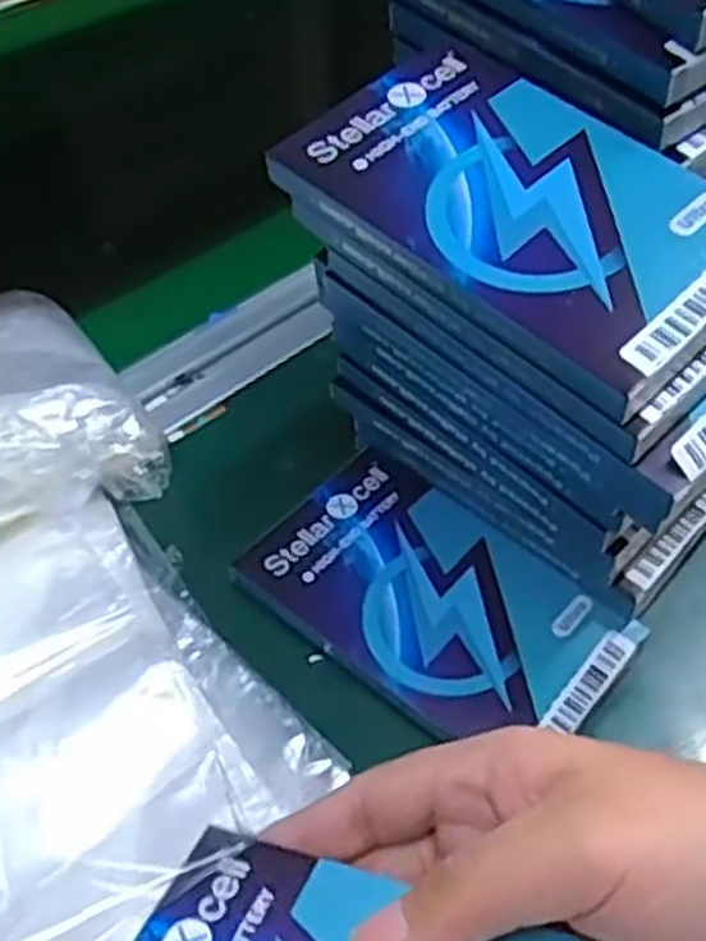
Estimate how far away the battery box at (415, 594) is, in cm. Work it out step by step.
Opposite edges: (288, 514), (588, 716)
True size ≈ 13.2 cm
Size in pixels = √((588 - 288)² + (716 - 514)²) = 362 px
Focal length ≈ 1000 px
Depth = focal length · true size / size in pixels = 1000 · 13.2 / 362 = 36.5 cm
